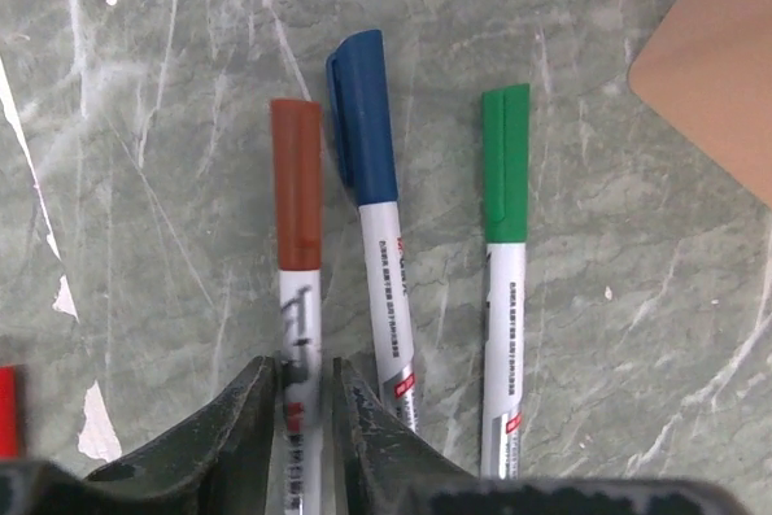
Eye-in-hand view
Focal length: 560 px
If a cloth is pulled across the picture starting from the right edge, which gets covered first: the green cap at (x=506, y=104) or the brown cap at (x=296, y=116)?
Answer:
the green cap
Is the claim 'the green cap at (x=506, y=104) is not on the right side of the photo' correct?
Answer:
no
